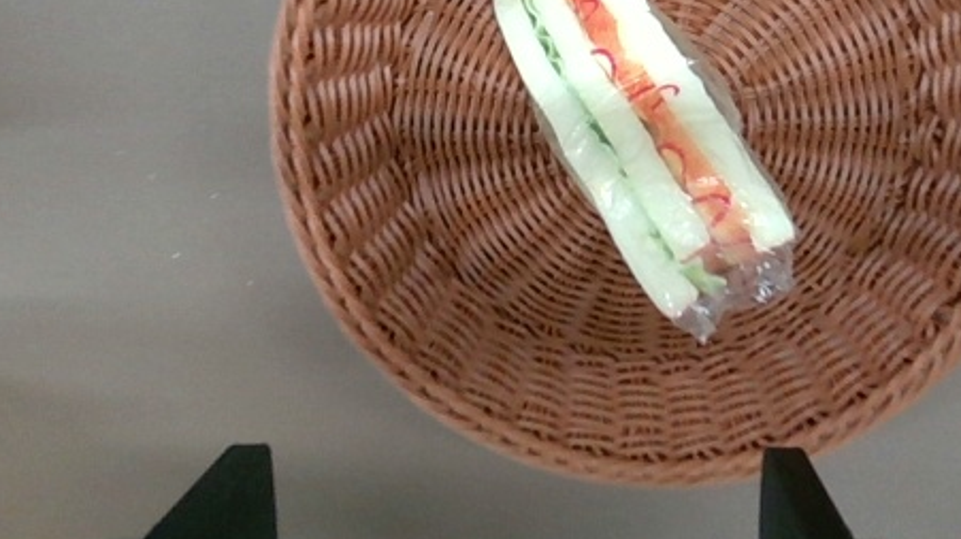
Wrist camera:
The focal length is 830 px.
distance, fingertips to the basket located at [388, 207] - 20.5 cm
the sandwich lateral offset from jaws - Right by 3.1 cm
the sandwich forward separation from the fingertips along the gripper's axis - 10.6 cm
